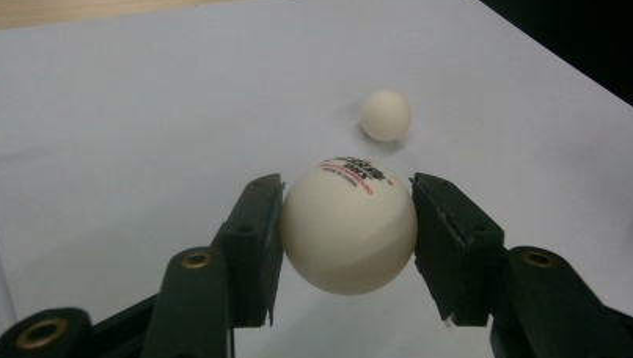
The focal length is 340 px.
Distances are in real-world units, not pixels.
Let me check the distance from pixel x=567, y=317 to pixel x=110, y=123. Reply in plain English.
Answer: The distance is about 257 mm.
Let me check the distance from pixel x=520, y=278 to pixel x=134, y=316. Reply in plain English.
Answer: The distance is about 73 mm.
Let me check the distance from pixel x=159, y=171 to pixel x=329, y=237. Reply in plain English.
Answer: The distance is about 176 mm.
